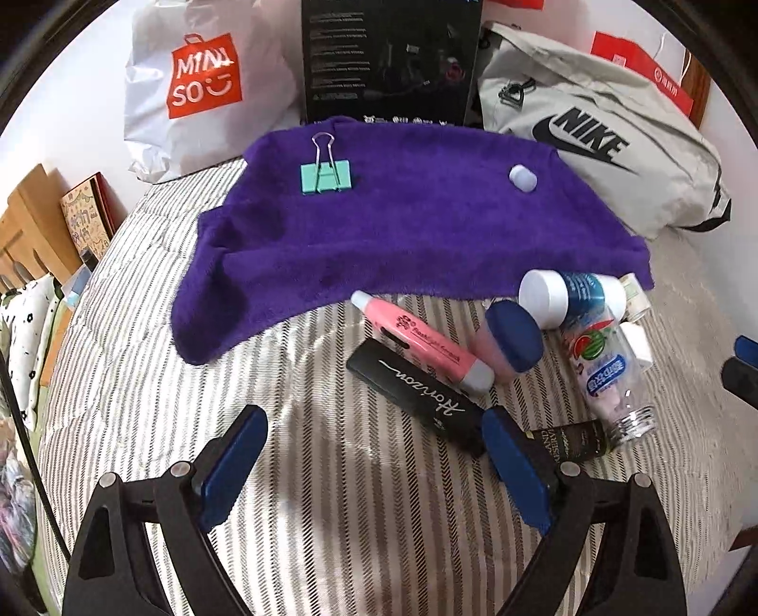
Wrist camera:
- Seen from in front of a backlit sign showing this photo, does the white-capped bottle at 569,294 appear to the left or right of the teal binder clip?
a. right
b. left
- a
- If a pointer landed on the teal binder clip when it was meant for the white-capped bottle at 569,294, which direction would correct it, left or right?
a. left
b. right
- b
- Turn the image a quarter turn anticlockwise: which of the small white cap at 522,178 or the blue-capped pink jar is then nearer the left-hand edge?
a. the blue-capped pink jar
b. the small white cap
- b
- Suppose a sheet of paper hides the photo's left half. Would most of the small white cap at 522,178 be hidden?
a. yes
b. no
- b
